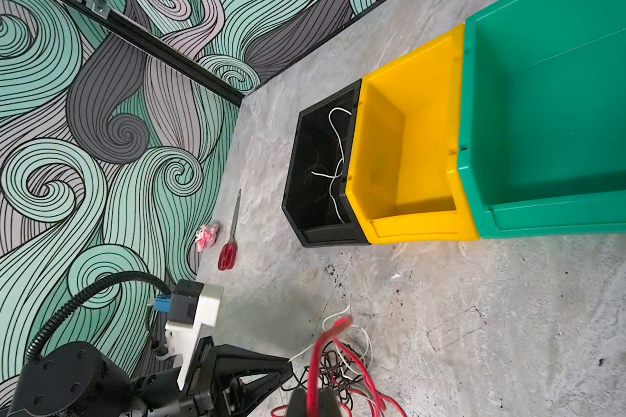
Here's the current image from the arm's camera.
Query: Regarding the picture, is the black bin at x=309, y=207 down or up from the green plastic bin at x=579, y=106?
Result: down
Query: Take the yellow bin at x=404, y=187 as the reference point: in the frame, is the green plastic bin at x=579, y=106 up or down from it?
Result: up
Query: Toward which side of the frame must the green plastic bin at x=579, y=106 be moved to get to the yellow bin at x=404, y=187? Say left or right.
Result: left
